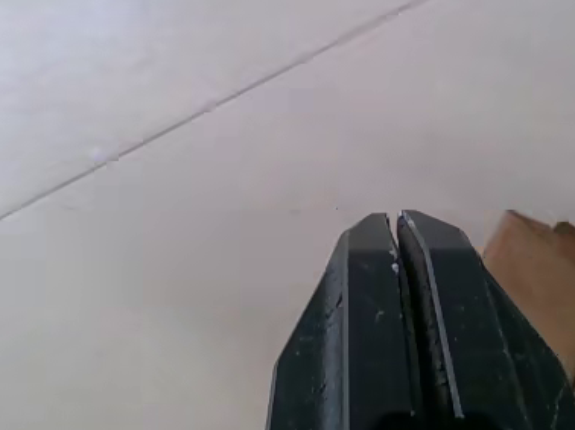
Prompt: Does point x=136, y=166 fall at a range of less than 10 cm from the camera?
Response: No

